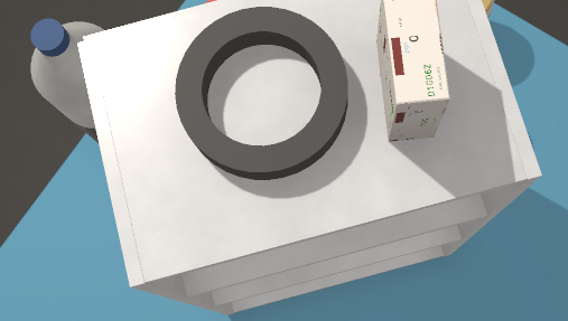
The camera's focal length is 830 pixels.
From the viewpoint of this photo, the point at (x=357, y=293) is 971 millimeters away.
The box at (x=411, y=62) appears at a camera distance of 460 millimeters.
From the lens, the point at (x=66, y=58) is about 755 millimeters away.
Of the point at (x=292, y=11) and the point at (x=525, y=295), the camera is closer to the point at (x=292, y=11).
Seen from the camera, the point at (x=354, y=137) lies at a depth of 541 millimeters.
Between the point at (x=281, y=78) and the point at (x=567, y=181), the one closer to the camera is the point at (x=281, y=78).
